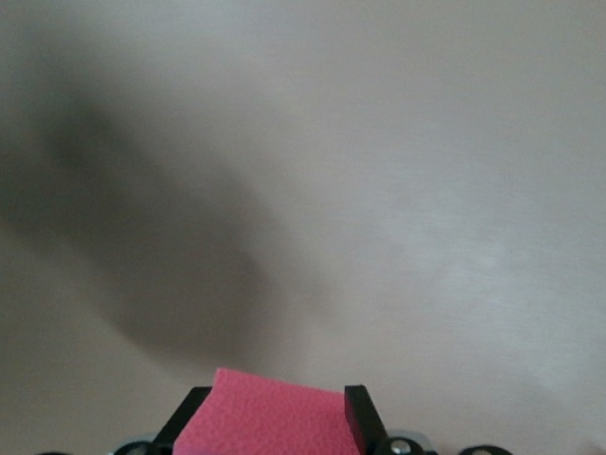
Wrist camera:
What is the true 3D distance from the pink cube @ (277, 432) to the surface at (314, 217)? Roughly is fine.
roughly 14 cm
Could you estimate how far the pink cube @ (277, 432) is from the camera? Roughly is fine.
roughly 13 cm
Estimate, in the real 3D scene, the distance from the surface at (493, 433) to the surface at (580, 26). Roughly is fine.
roughly 23 cm
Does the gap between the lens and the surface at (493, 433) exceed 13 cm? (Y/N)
Y
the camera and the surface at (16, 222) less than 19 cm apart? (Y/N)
N
